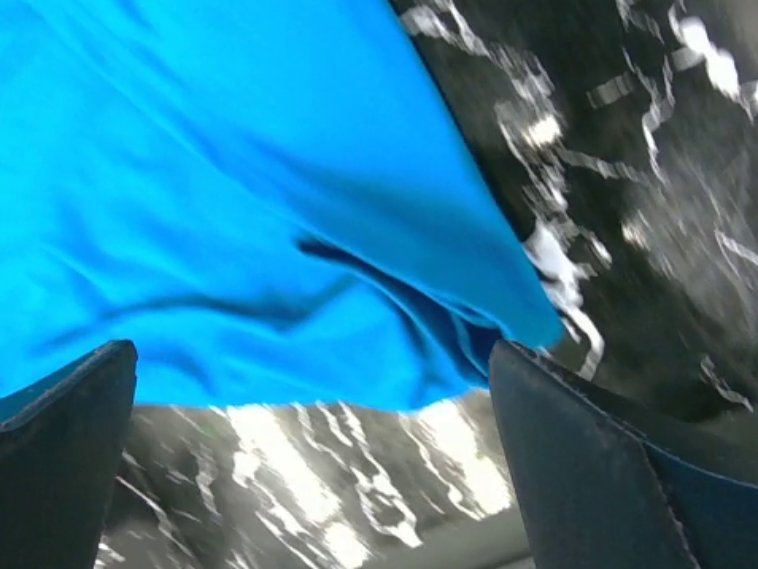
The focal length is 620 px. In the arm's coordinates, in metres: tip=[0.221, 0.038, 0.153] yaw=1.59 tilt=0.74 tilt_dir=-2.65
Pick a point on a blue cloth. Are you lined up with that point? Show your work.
Blue cloth: pixel (143, 118)
Going straight down, the gripper lands at: (429, 259)
Error right in the image ≈ -0.149 m
Error up in the image ≈ 0.061 m
Image right, in the arm's axes = (cos(yaw), sin(yaw)) = (cos(1.59), sin(1.59)) = (-0.019, 1.000)
Image up, in the arm's axes = (-sin(yaw), cos(yaw)) = (-1.000, -0.019)
Move = error right × image right + error up × image up = -0.149 × (-0.019, 1.000) + 0.061 × (-1.000, -0.019) = (-0.058, -0.150) m
Target = tip + move = (0.221, 0.038) + (-0.058, -0.150) = (0.163, -0.112) m
Distance to move = √((-0.058)² + (-0.150)²) = 0.161 m
Lined up (within 0.02 m)? 0.161 ≥ 0.02, so no
